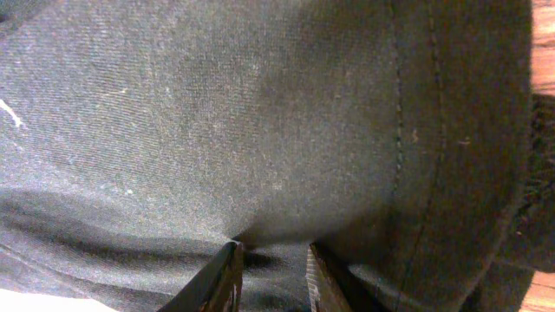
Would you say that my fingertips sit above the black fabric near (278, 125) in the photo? No.
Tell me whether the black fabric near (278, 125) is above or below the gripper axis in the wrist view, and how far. Approximately 47 mm up.
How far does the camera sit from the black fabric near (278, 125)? Approximately 74 mm.
